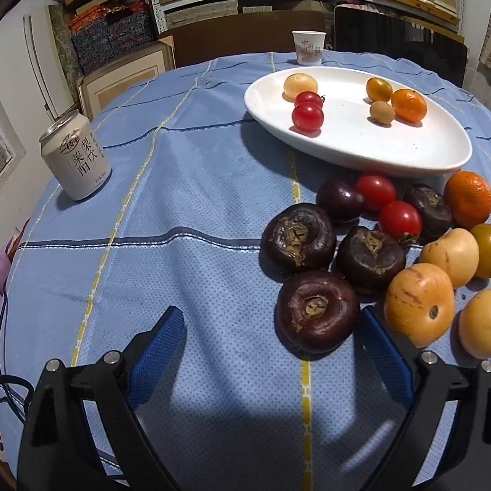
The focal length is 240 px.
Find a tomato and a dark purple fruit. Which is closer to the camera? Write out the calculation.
Tomato: pixel (378, 191), depth ≈ 14.3 cm
Dark purple fruit: pixel (316, 307), depth ≈ 10.6 cm
Depths: 10.6 < 14.3
Closer: dark purple fruit
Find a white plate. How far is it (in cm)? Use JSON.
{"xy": [438, 146], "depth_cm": 19.4}
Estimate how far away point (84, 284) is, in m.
0.140
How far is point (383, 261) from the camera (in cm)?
11.5
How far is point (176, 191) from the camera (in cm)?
17.7
